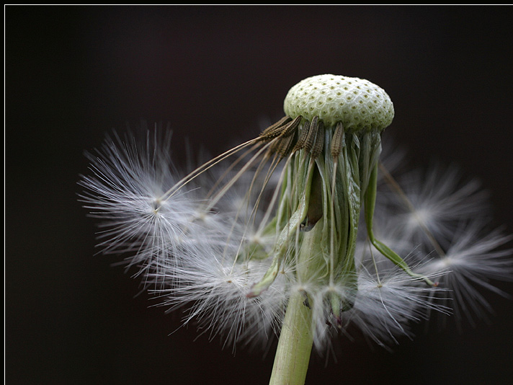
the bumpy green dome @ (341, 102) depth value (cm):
6.7
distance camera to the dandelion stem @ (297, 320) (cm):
7.3
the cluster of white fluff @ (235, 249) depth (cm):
8.0
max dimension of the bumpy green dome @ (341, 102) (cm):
1.1
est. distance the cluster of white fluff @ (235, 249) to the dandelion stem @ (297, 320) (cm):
1.3
